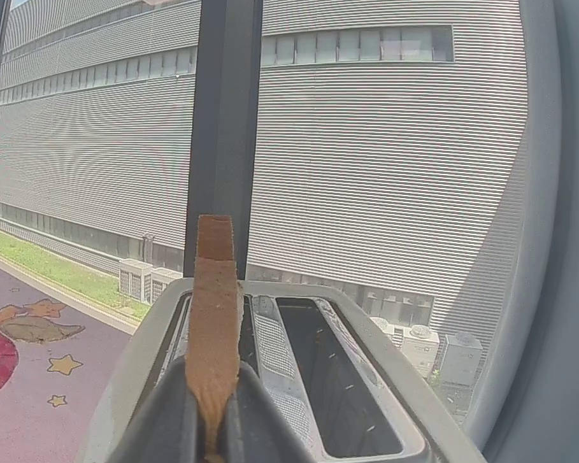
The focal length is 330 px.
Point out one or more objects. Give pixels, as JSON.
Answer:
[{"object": "toaster", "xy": [355, 414]}, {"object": "bread", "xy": [214, 301]}]

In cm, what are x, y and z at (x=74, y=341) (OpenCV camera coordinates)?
(-27.6, 15.6, 37.3)

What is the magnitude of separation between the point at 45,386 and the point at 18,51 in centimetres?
154.4

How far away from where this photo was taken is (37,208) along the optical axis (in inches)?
41.07

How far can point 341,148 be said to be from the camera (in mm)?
677

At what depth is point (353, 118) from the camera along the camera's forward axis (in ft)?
2.163

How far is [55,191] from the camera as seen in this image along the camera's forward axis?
0.985 m

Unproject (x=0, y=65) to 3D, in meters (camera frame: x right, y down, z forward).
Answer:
(-1.381, -0.794, 1.080)

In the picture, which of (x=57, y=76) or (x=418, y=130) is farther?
(x=57, y=76)

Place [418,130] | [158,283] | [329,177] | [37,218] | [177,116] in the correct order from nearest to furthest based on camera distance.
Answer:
[418,130]
[329,177]
[177,116]
[158,283]
[37,218]

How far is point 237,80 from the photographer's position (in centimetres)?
66.3

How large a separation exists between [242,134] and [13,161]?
114.7 cm

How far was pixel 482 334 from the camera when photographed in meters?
0.637

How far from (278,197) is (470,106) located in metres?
0.434

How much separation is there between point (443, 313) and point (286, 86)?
1.884ft

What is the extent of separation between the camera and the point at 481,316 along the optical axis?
2.081 ft

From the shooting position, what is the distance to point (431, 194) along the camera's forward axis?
2.084 feet
